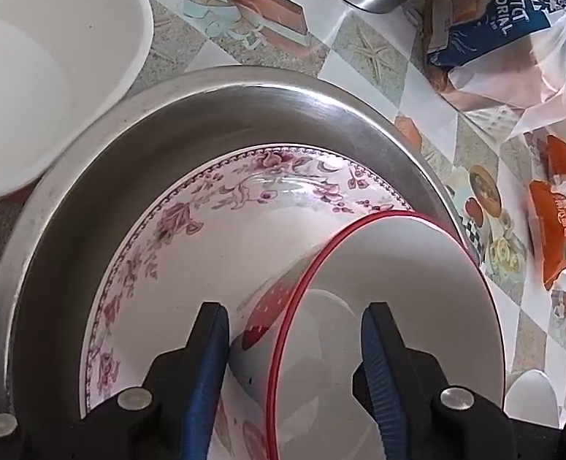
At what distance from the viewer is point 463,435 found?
0.226ft

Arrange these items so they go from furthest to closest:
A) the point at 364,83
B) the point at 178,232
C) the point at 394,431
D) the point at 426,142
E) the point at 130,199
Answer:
the point at 426,142 → the point at 364,83 → the point at 178,232 → the point at 130,199 → the point at 394,431

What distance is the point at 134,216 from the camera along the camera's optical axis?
0.414ft

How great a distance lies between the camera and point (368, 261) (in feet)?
0.510

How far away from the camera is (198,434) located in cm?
8.0

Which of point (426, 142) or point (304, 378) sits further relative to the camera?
point (426, 142)

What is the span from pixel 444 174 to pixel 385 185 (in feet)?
0.489

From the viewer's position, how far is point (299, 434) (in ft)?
0.519

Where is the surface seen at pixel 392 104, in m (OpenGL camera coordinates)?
(0.077, 0.088, -0.301)

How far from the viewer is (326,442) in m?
0.160

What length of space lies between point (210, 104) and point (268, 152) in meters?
0.027

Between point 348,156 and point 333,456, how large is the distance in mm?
124

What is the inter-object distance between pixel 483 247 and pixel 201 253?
0.848ft

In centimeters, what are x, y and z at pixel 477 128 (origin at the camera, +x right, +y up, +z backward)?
(17.7, 9.1, -37.2)

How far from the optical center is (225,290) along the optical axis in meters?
0.168

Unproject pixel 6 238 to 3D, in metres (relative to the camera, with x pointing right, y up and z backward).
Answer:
(-0.109, -0.005, -0.154)

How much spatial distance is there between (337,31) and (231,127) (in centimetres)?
17.8

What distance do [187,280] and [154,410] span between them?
80 mm

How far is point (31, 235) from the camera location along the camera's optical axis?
103mm

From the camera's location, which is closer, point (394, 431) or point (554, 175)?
point (394, 431)

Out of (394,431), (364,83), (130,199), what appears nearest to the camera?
(394,431)

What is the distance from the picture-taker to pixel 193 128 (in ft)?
0.472
